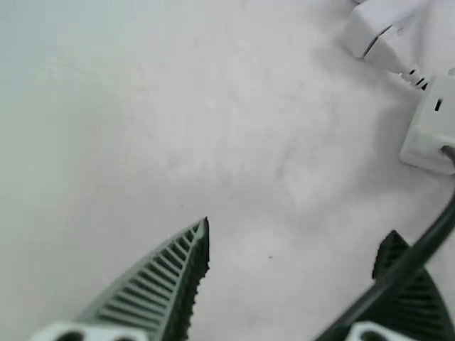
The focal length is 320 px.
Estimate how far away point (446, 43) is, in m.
0.203
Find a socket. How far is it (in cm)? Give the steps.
Location: (430, 131)
Opposite edges: (426, 84), (426, 169)
Span in pixels = 169 - 84 = 85 px
True span ~ 4.6 cm
Distance = focal length * true span / span in pixels = 320 * 4.6 / 85 = 17.3 cm
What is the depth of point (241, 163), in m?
0.196
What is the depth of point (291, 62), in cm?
21.2
